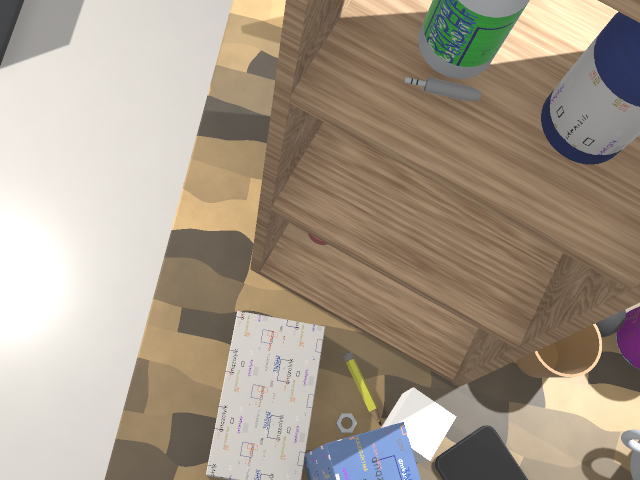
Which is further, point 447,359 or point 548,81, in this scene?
point 447,359

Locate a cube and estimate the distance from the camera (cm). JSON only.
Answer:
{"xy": [421, 422], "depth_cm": 82.6}

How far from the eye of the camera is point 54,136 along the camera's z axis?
5.139 ft

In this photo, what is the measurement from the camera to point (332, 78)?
51.1 centimetres

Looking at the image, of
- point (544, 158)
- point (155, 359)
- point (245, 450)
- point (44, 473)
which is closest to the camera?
point (544, 158)

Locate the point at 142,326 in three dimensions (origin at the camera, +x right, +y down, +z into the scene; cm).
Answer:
(-32.1, 15.7, 147.7)

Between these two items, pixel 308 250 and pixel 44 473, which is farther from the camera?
pixel 44 473

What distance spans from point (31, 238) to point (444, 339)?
0.91 meters

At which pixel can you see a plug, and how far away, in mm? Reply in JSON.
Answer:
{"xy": [446, 88], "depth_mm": 508}

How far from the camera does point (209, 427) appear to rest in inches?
33.53

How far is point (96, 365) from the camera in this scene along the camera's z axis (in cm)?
144.6

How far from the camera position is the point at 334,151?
2.374 ft

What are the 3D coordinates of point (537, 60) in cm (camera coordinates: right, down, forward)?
(14.2, -11.7, 53.3)

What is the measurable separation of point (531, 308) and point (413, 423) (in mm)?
198

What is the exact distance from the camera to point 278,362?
843 mm

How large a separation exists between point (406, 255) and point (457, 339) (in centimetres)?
23.3

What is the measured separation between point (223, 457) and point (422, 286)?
278 mm

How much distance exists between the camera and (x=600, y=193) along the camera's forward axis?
50.9 centimetres

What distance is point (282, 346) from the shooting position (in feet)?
2.78
